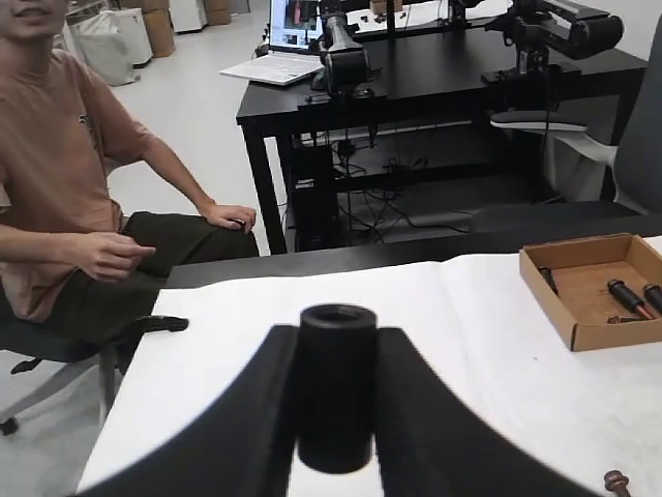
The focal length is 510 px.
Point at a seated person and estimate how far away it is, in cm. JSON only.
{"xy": [62, 176], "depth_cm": 116.2}
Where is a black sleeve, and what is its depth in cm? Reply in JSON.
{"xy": [336, 388], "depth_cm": 10.6}
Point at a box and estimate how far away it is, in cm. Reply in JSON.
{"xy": [559, 312], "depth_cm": 58.7}
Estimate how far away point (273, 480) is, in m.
0.077
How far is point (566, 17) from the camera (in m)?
1.213
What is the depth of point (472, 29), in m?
2.065
